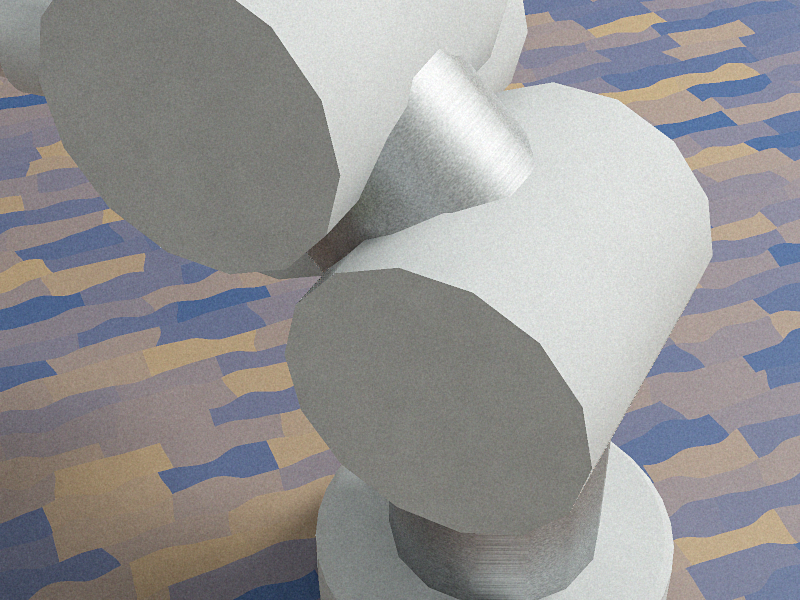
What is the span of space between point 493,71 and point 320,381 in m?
0.137

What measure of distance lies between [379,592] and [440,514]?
0.239 ft

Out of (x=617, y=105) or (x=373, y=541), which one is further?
(x=373, y=541)

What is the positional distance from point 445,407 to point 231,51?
0.130 m

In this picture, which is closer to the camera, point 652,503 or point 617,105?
point 617,105

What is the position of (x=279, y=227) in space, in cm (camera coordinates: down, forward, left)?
(-2.2, 43.0, 3.7)

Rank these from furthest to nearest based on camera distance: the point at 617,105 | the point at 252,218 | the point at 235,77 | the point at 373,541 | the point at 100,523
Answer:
the point at 100,523 > the point at 373,541 > the point at 617,105 > the point at 252,218 > the point at 235,77

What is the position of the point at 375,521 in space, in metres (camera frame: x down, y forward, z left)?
(0.089, 0.561, 0.010)

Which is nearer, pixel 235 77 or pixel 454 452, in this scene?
pixel 235 77

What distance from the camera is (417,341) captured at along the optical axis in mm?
431

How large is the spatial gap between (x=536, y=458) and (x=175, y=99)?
0.513 ft

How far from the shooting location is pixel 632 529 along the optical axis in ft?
1.829

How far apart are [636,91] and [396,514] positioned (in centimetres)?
42.7

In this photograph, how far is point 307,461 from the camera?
63.4 centimetres

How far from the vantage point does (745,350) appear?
691 millimetres

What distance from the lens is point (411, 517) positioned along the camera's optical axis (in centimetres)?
52.3

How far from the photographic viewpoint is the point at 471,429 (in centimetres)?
44.3

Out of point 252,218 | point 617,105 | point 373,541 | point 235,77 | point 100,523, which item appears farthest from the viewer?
point 100,523

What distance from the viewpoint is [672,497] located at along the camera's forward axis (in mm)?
617

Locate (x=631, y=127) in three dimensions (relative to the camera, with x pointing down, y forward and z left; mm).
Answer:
(-60, 481, -80)

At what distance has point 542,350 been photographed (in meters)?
0.408

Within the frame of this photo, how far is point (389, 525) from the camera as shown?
0.559 meters

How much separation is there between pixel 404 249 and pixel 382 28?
6.7cm
